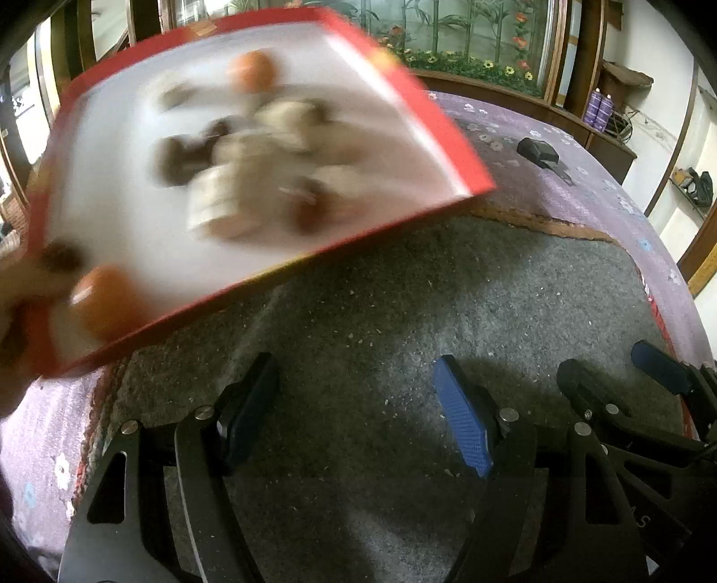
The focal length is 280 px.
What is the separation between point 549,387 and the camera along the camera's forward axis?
4.32 inches

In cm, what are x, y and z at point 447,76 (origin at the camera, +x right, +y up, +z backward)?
(40.1, 93.0, -87.1)

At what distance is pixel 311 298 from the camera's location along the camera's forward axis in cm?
14.1

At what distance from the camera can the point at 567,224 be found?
0.181 meters

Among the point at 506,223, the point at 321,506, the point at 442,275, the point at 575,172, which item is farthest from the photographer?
the point at 575,172

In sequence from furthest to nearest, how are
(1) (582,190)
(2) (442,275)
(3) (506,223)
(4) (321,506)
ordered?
(1) (582,190) > (3) (506,223) > (2) (442,275) > (4) (321,506)

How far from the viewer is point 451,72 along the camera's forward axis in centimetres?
87.9

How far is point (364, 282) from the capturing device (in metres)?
0.149

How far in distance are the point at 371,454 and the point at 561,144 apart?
573mm

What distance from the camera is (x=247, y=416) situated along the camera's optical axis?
7.6 cm

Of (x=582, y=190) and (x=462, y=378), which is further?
(x=582, y=190)

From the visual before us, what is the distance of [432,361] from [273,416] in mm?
75

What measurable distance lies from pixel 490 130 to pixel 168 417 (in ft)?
1.654

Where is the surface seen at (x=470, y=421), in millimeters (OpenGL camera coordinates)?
(36, -40, -74)

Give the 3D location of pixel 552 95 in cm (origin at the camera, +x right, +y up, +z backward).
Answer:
(95.4, 95.1, -80.5)

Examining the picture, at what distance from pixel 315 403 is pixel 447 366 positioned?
0.056m

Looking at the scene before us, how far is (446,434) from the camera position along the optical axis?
0.330ft

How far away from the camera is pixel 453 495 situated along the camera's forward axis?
83 mm

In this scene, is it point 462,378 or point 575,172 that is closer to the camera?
point 462,378

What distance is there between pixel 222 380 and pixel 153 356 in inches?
1.91

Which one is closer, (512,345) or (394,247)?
(512,345)

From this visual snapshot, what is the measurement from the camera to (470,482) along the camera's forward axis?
8.6 centimetres

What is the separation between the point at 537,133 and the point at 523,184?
0.952 ft
